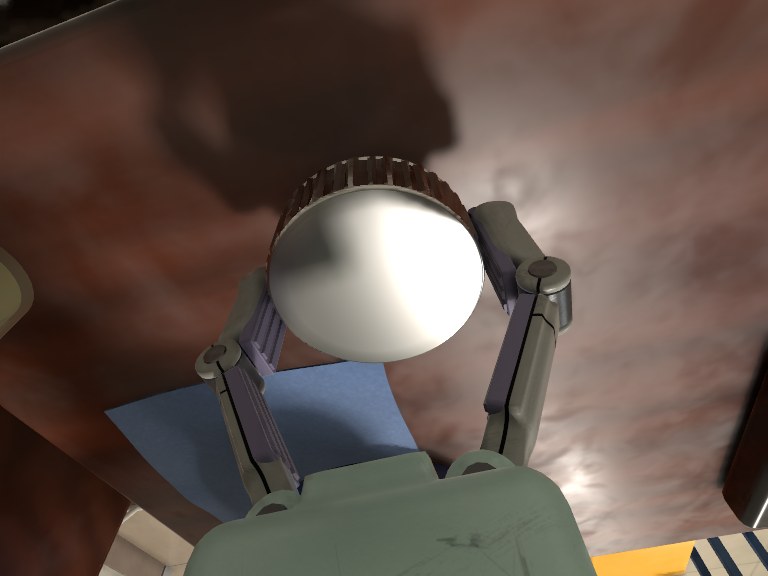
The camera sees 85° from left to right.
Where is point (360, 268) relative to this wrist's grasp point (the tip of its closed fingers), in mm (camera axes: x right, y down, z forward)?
(-4, -1, -12)

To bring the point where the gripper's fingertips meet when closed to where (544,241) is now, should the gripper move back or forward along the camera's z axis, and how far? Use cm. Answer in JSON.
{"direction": "forward", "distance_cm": 4.7}

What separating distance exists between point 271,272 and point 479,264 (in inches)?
2.32

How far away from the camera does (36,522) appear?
0.923ft

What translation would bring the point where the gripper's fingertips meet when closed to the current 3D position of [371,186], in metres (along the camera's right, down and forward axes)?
(-0.001, -0.021, -0.026)

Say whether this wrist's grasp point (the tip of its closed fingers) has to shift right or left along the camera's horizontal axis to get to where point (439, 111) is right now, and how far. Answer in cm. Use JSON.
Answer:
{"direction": "right", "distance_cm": 2.1}

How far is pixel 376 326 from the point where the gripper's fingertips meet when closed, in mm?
17

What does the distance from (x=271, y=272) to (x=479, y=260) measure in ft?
0.193

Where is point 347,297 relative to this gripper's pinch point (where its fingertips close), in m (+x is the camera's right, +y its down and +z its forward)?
(-0.009, 0.007, -0.006)

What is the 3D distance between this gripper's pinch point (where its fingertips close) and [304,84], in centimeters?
6.7

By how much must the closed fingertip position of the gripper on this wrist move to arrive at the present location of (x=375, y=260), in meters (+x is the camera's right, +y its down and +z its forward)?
(0.000, -0.003, -0.013)

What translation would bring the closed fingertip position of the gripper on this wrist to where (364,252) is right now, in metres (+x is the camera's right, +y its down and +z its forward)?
(-0.003, -0.005, -0.015)

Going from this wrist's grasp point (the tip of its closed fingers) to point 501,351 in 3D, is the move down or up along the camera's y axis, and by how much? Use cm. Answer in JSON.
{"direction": "down", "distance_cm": 1.7}

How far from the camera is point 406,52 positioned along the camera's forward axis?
0.133 meters

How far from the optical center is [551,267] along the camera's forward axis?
94mm

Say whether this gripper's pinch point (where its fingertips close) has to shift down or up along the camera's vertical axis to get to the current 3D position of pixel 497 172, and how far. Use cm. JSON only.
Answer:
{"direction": "up", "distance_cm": 3.9}

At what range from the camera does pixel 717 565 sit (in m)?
2.339

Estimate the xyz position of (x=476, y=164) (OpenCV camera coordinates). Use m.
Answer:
(0.035, -0.046, 0.156)

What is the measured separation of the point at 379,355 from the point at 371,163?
0.062 m

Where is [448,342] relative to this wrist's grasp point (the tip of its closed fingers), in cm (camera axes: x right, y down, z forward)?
(3.5, 3.2, 8.0)
